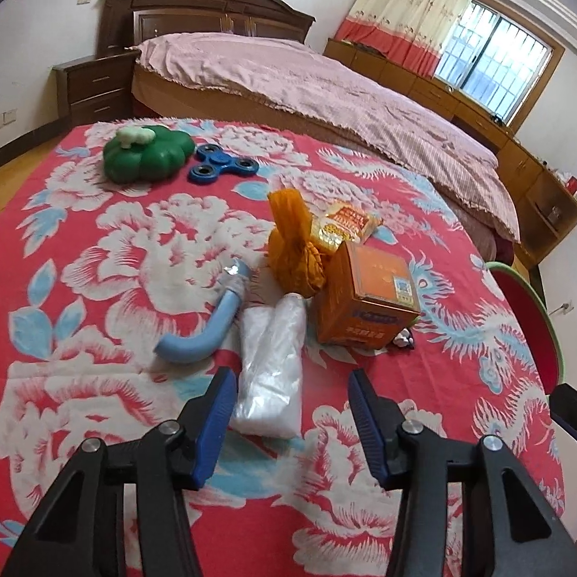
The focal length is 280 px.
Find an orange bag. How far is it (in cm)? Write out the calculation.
Location: (294, 258)
Edges: (277, 190), (305, 297)
Size in pixels = √((305 - 277)² + (297 - 190)²) = 111 px
Real size ≈ 6.5 cm
Distance = focal length × real size / size in pixels = 280 × 6.5 / 111 = 16.4 cm
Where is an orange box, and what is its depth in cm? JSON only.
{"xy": [367, 301], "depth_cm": 13.6}
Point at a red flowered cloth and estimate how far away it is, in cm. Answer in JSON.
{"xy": [86, 268], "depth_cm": 14.9}
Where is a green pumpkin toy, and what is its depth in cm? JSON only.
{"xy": [150, 153], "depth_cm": 19.7}
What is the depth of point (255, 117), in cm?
81.0
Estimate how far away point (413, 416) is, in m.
0.160
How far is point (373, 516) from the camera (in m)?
0.118
